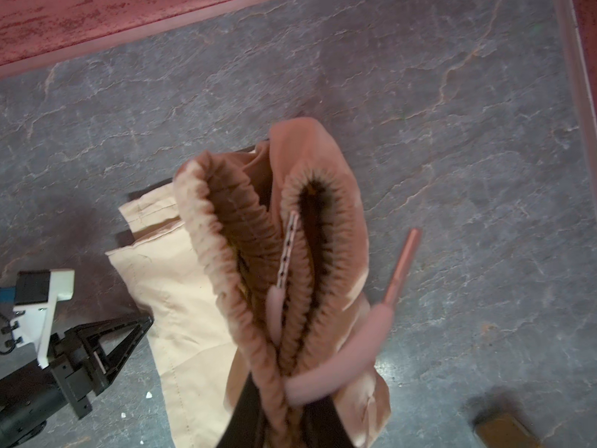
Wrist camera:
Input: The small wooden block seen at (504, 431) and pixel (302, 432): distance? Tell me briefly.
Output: Somewhere around 36.6 centimetres.
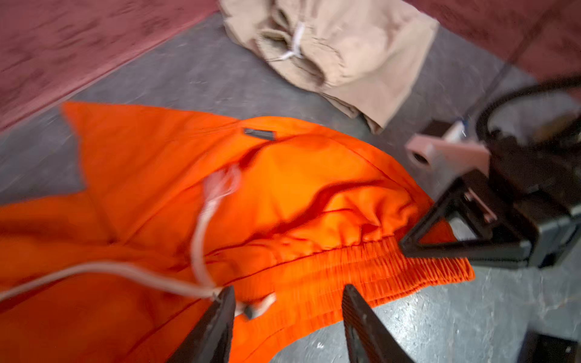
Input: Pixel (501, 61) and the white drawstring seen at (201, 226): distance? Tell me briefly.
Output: Somewhere around 59.5 centimetres.
